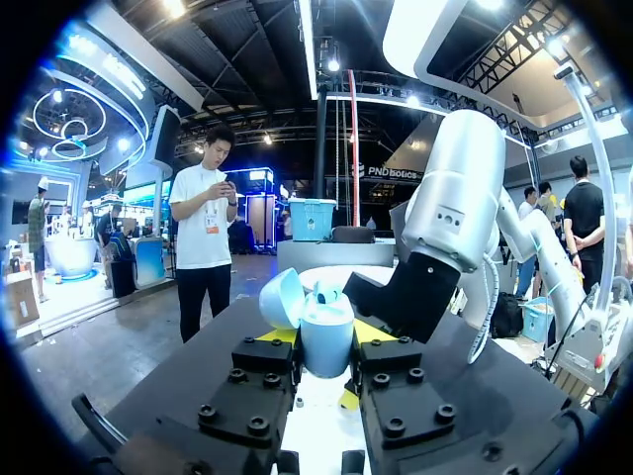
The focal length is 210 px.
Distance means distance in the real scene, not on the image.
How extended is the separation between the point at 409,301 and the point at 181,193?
117.1cm

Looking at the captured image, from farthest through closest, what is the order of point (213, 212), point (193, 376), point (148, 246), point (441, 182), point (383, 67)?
point (383, 67) > point (148, 246) > point (213, 212) > point (193, 376) > point (441, 182)

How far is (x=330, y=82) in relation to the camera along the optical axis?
8.442 ft

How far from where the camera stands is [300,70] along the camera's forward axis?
117.82 inches

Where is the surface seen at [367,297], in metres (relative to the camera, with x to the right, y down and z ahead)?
(0.042, 0.055, 0.202)

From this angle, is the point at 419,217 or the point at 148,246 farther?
the point at 148,246

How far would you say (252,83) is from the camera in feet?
10.77

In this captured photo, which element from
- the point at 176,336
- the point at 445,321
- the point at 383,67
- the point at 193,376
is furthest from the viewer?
the point at 383,67

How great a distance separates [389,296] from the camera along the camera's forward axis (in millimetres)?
190

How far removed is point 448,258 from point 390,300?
0.225 feet

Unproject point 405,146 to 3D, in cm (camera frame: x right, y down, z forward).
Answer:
(203.6, -245.9, 470.6)

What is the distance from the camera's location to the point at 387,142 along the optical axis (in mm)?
5017

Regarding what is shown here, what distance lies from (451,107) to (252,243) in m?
5.67

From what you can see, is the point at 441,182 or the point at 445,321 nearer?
the point at 441,182

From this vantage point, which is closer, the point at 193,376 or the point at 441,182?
the point at 441,182

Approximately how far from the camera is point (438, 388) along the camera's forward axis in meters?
0.23

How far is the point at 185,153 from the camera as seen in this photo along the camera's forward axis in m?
5.09

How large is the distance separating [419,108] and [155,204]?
4841 mm

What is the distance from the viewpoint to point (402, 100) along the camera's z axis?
2.71 meters

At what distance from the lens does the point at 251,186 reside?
18.210ft

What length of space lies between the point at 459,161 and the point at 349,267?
121.4 cm

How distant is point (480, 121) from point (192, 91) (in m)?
4.36

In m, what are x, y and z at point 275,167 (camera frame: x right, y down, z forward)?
(-1.432, -2.111, 5.525)
